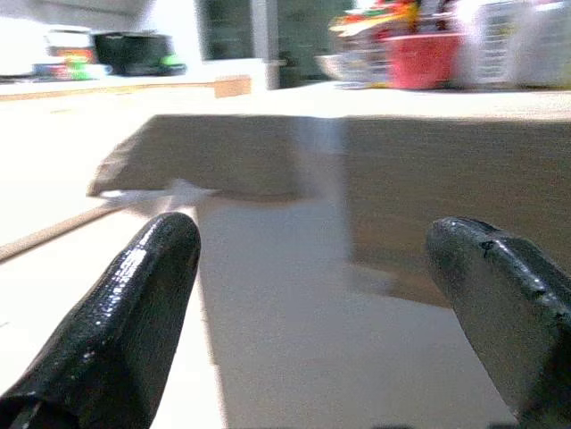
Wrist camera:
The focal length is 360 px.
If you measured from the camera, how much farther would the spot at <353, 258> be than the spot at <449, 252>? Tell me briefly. by 29.6 centimeters
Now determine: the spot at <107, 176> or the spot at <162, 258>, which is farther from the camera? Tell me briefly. Farther: the spot at <107, 176>
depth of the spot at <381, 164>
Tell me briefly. 32.8 centimeters from the camera.
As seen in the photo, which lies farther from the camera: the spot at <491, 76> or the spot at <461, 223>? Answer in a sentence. The spot at <491, 76> is deeper.
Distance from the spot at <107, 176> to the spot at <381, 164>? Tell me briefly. ~32.8 centimeters
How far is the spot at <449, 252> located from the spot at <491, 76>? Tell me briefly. About 56.1 centimeters.
